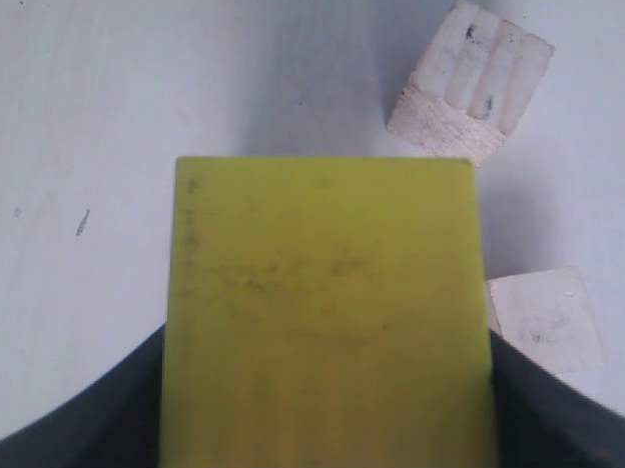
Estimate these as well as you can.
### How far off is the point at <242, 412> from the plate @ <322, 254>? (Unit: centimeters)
There isn't a plate in this view.

